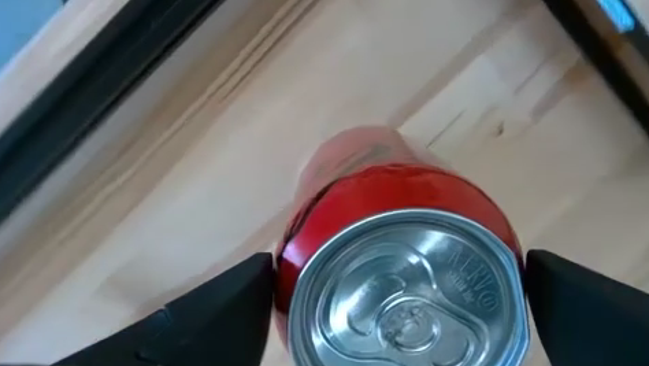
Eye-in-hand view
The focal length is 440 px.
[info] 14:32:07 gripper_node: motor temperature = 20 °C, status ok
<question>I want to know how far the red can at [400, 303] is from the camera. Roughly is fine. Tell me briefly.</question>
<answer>In this image, the depth of the red can at [400, 303] is roughly 10 cm.</answer>
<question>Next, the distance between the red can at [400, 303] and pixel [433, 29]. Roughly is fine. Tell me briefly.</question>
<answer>A straight line from the red can at [400, 303] to pixel [433, 29] would be 14 cm long.</answer>
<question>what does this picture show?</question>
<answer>it shows a red can with a silver top held between black gripper fingers, above a light wooden surface with dark edges nearby.</answer>
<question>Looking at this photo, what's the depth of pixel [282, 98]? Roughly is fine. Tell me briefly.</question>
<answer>Looking through the camera, pixel [282, 98] is about 21 cm away.</answer>
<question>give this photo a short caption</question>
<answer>A red drink can between two black gripper fingers.</answer>
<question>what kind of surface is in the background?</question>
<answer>light-coloured wood</answer>
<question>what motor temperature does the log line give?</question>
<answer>the log gives a motor temperature of 20 °C.</answer>
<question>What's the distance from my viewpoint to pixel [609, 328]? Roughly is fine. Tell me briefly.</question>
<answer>In this image, the depth of pixel [609, 328] is roughly 7 cm.</answer>
